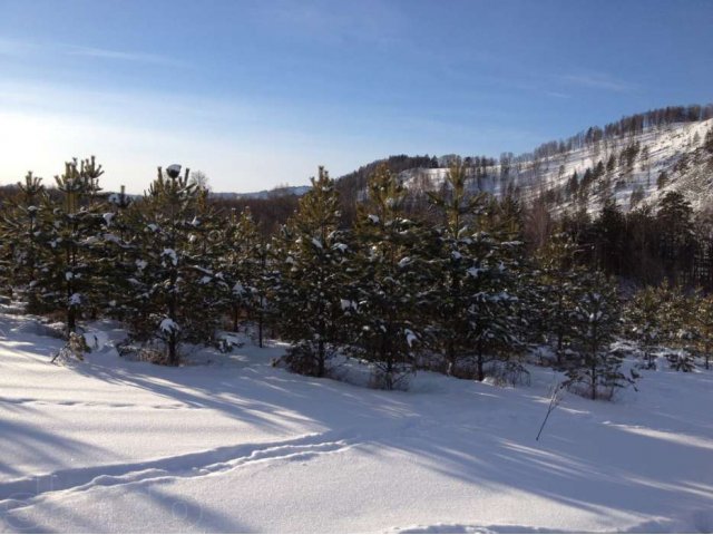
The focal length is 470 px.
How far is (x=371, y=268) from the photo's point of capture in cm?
1151

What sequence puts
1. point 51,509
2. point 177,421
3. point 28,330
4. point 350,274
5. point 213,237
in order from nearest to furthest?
point 51,509
point 177,421
point 350,274
point 28,330
point 213,237

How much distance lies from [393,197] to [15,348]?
930 centimetres

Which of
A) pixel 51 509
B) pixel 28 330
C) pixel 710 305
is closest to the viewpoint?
pixel 51 509

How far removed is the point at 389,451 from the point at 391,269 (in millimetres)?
6032

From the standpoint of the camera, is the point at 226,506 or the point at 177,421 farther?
the point at 177,421

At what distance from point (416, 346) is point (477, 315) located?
250 cm

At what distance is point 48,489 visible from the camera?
4070 millimetres

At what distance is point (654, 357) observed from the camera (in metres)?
25.5

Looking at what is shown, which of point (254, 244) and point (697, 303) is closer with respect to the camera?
point (254, 244)

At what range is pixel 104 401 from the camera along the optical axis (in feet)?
22.3

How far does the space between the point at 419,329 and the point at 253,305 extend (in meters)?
6.89

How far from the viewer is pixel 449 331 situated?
12758 millimetres

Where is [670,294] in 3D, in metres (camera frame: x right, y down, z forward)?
(21.48, 1.87, 32.00)

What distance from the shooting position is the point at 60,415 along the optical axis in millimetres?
5879

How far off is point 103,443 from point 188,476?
4.05 feet

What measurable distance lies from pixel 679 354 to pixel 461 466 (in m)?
23.0

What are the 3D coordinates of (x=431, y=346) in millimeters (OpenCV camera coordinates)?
(1965, 2053, 12211)

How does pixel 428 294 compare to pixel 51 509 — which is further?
pixel 428 294

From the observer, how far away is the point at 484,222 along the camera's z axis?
48.0ft

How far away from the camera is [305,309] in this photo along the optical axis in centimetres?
1164

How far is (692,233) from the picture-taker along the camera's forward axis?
61625mm

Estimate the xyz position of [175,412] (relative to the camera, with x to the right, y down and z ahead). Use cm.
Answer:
(-254, 204, 657)
